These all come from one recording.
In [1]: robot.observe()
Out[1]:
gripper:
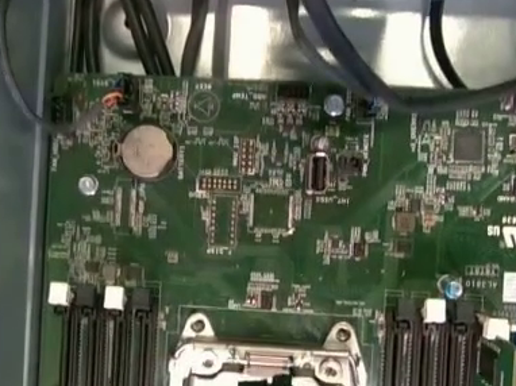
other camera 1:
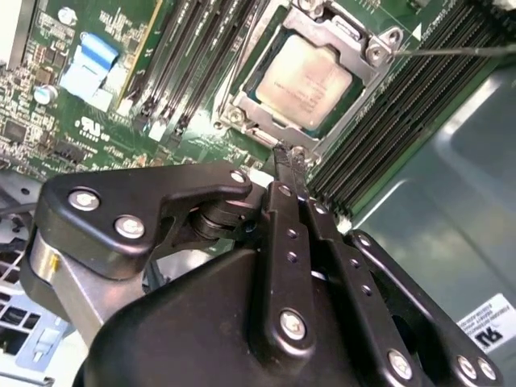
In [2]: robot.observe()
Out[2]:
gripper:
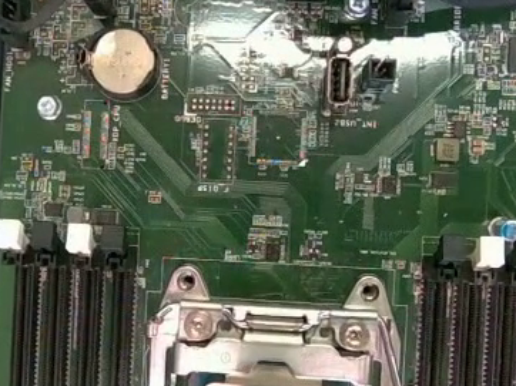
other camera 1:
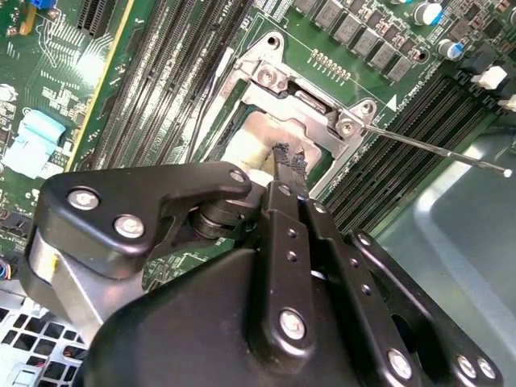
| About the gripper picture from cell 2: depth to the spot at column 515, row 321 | 0.168 m |
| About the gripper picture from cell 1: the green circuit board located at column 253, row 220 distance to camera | 0.208 m |
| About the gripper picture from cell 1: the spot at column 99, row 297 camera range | 0.198 m |
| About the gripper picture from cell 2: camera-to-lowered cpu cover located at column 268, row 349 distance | 0.165 m |
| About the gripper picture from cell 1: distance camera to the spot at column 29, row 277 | 0.201 m |
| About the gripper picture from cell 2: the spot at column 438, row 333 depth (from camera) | 0.170 m |
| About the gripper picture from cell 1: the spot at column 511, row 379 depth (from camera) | 0.177 m |
